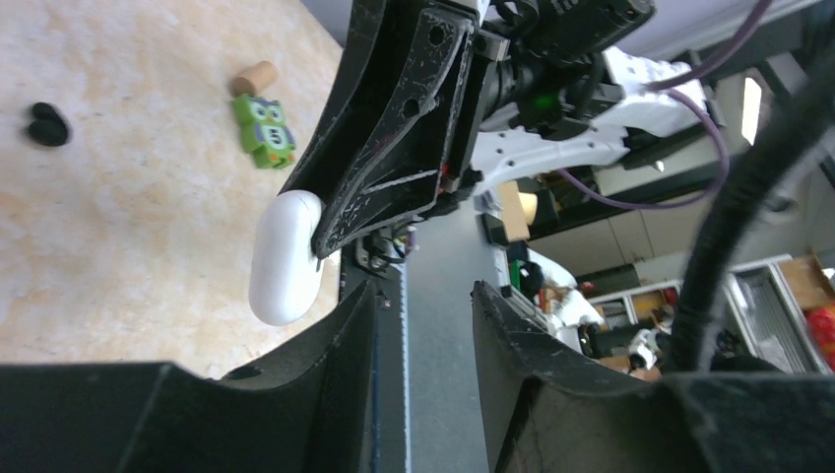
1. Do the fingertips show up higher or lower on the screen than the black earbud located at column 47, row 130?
Lower
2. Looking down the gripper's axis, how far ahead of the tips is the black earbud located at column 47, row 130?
13.1cm
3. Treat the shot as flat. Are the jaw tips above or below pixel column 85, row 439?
Above
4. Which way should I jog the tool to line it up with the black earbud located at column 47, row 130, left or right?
Left
